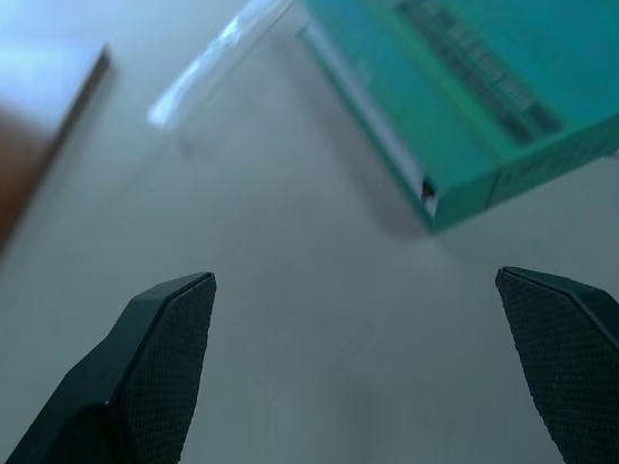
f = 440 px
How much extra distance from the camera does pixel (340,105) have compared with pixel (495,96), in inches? About 3.0 in
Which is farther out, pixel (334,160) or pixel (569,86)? Pixel (334,160)
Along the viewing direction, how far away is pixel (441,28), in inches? About 8.2 in
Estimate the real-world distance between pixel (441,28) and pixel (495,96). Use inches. About 1.9 in
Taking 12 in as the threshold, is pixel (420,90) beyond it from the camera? No
